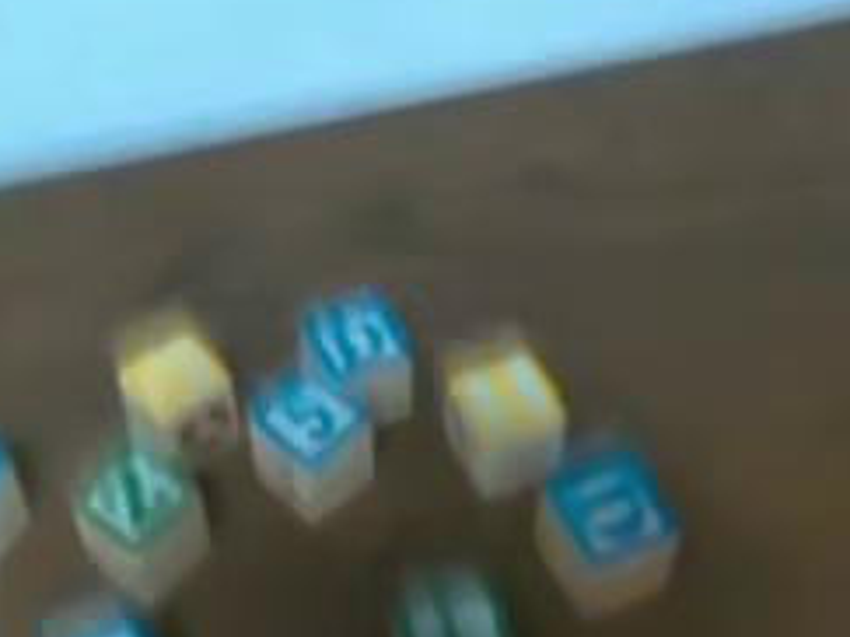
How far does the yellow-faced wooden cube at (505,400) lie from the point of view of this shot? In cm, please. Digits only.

37.9

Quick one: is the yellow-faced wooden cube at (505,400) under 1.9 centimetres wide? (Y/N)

N

